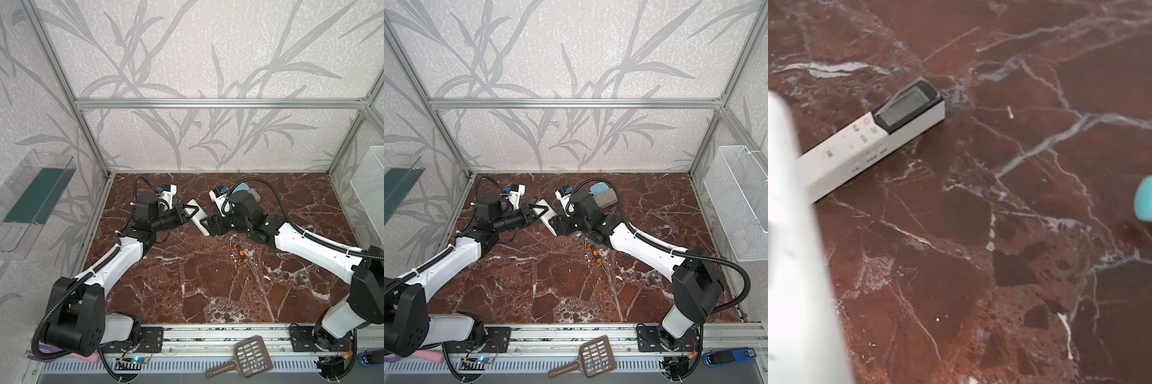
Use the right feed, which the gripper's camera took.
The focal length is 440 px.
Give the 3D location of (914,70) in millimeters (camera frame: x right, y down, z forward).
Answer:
(-44, -103, 425)

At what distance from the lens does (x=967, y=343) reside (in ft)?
0.990

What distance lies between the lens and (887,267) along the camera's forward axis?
1.076 ft

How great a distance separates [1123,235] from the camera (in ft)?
1.122

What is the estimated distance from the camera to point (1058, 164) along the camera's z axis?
0.371m

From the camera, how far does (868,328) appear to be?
0.304m

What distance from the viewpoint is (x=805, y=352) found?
0.095 m

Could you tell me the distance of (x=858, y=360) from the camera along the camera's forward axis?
0.293 metres

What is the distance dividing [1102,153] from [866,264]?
0.185 m

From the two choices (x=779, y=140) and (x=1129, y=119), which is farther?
(x=1129, y=119)

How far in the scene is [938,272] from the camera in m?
0.326

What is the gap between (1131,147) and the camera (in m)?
0.377

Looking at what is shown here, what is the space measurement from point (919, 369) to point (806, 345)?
0.210 m

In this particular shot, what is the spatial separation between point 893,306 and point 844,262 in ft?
0.164

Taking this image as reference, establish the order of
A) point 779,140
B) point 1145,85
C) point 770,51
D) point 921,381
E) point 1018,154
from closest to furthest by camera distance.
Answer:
point 779,140 → point 921,381 → point 1018,154 → point 1145,85 → point 770,51

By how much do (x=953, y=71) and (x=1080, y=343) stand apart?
0.234 meters

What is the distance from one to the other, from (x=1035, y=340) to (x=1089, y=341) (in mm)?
30

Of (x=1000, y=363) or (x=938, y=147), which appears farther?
(x=938, y=147)

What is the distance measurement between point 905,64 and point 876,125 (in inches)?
3.59

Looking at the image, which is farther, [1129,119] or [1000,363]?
[1129,119]

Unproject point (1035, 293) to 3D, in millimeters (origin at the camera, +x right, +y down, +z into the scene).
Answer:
(45, 63, 320)

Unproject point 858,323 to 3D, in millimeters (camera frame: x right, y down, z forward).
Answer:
(-71, 87, 305)

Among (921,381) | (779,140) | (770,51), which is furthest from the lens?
(770,51)
